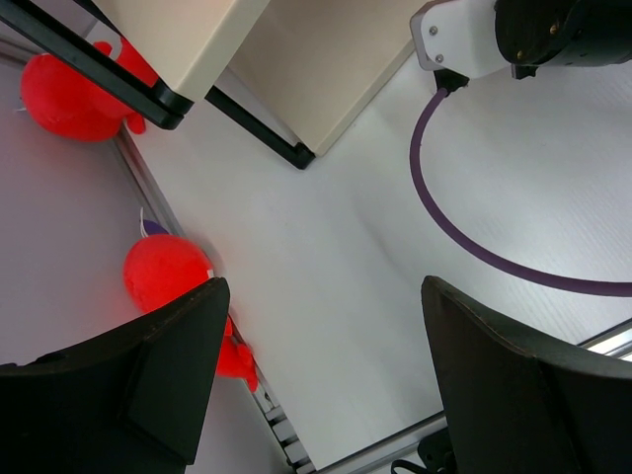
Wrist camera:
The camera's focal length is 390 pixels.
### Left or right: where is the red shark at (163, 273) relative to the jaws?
left

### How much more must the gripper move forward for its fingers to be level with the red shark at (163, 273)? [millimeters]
167

